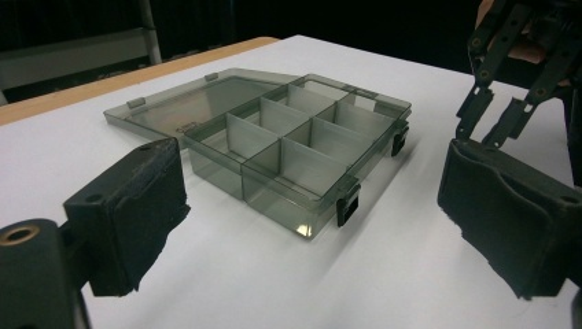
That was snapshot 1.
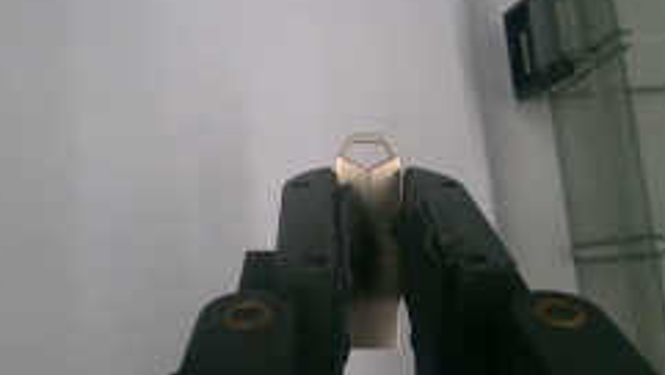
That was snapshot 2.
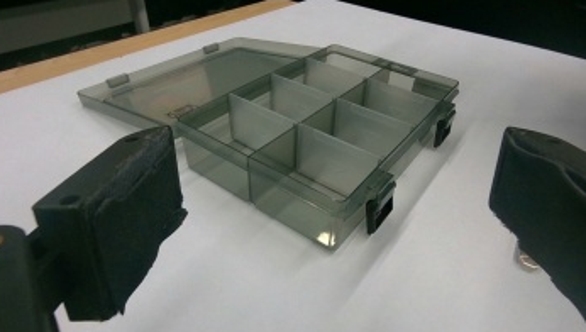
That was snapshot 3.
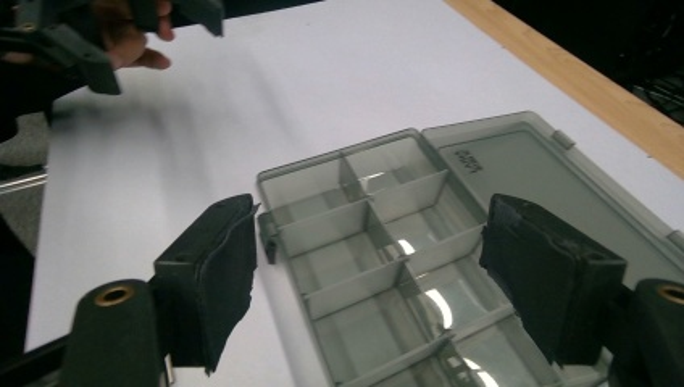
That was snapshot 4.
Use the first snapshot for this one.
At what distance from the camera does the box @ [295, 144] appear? 24.0 cm.
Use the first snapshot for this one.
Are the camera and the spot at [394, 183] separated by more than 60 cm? No.
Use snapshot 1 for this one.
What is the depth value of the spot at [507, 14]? 18.6 cm.
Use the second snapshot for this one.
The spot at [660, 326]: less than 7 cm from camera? No.
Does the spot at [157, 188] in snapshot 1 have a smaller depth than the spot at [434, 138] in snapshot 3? Yes.
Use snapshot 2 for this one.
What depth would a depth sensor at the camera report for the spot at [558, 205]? 17.8 cm.
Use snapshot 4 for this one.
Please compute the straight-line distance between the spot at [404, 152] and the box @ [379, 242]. 8.4 cm.
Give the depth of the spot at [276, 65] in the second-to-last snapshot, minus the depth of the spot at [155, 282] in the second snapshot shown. 25.9 cm.
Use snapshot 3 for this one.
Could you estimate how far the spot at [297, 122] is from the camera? 24.5 cm.
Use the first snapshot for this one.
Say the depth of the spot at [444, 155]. 31.7 cm.
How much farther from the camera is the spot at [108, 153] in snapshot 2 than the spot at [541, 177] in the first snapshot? 9.6 cm.
